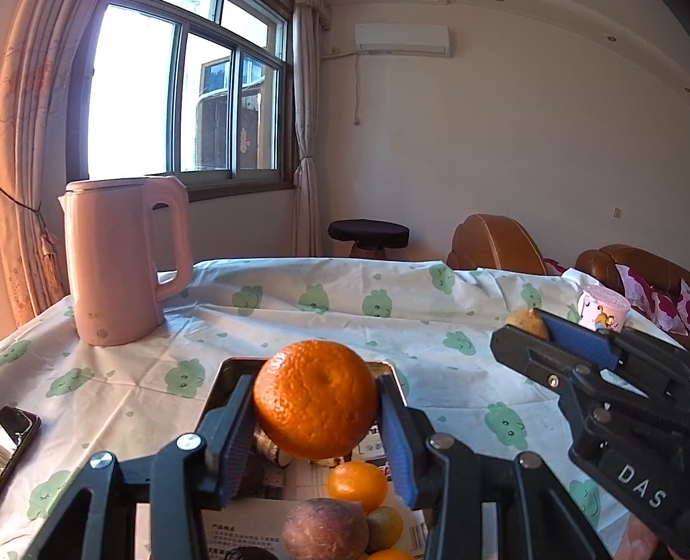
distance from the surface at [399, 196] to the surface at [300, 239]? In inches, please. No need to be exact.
35
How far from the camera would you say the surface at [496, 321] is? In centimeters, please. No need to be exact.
45
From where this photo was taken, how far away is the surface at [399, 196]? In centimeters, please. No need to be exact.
249
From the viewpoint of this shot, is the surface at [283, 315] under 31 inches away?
Yes.
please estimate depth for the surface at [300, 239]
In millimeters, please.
2422
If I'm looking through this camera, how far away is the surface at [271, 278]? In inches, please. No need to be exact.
18
